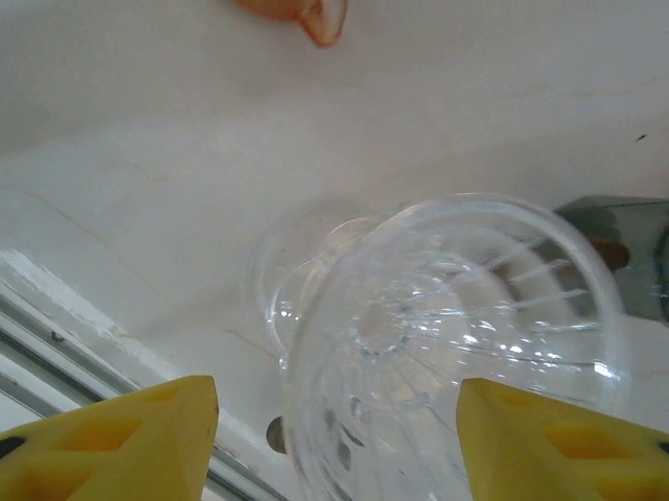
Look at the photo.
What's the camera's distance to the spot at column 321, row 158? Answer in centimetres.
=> 28.5
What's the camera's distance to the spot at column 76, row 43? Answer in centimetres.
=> 24.1
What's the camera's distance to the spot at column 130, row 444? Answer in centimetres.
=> 6.3
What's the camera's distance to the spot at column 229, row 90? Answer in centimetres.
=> 26.5
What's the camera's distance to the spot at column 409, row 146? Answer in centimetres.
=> 30.1
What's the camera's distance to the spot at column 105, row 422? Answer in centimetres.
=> 7.1
